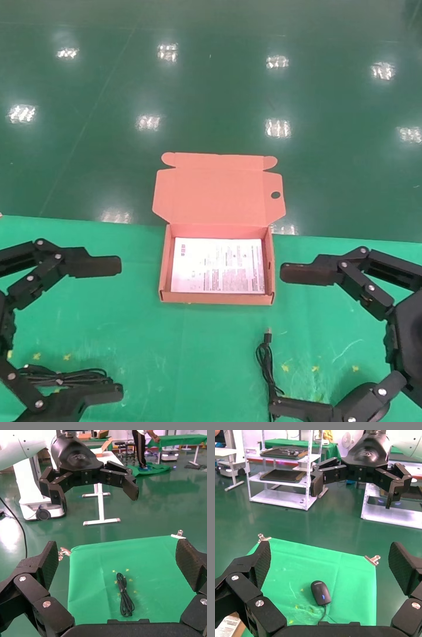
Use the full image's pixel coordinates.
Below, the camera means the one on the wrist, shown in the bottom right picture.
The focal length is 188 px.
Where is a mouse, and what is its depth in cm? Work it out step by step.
Location: (321, 592)
Edge pixels: (315, 581), (325, 605)
Size in pixels = sqrt((325 - 315)**2 + (605 - 581)**2) = 26 px
Physical size ~ 9.3 cm
Distance = focal length * physical size / size in pixels = 188 * 9.3 / 26 = 67.2 cm
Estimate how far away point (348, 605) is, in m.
0.658
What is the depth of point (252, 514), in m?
2.418
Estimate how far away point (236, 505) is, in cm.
262.6
